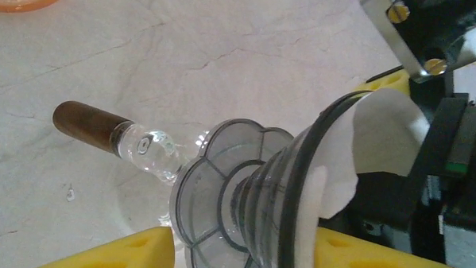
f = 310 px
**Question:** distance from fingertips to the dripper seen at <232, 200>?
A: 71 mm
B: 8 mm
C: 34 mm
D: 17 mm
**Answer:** A

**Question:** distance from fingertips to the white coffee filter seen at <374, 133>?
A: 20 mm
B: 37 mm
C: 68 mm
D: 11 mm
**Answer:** C

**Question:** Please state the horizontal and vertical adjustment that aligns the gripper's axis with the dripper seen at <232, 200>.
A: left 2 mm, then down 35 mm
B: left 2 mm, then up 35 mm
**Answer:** A

